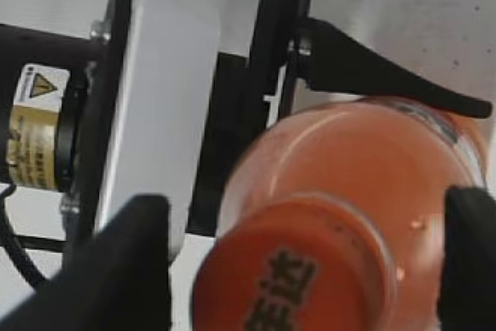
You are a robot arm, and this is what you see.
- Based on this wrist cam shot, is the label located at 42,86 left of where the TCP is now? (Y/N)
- Y
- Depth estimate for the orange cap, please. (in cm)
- Its depth is about 10.9 centimeters.
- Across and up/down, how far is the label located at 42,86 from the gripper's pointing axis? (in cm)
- It's 8.2 centimeters left and 2.4 centimeters down.
